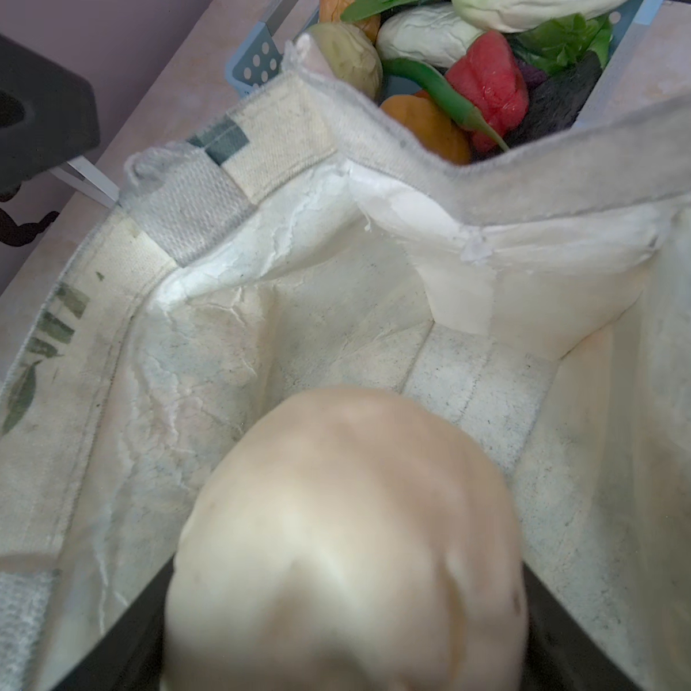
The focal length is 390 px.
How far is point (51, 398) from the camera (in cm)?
13.2
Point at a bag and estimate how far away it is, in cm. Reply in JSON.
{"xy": [278, 265], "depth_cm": 16.7}
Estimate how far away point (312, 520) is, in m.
0.06
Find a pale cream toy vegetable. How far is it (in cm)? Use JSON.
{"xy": [347, 579], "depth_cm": 6.1}
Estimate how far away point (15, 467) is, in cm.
12.1
